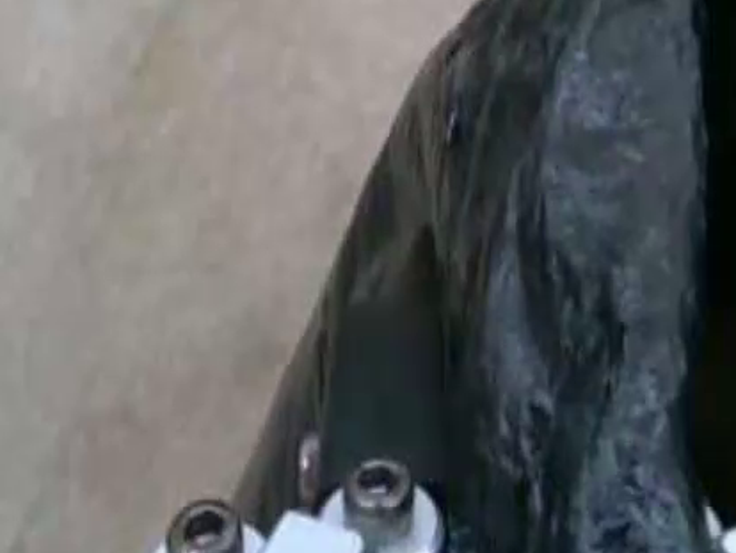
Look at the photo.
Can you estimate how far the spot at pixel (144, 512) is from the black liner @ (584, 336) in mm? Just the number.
339
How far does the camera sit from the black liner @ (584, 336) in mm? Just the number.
100
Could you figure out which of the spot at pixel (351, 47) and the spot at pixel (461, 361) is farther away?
spot at pixel (351, 47)
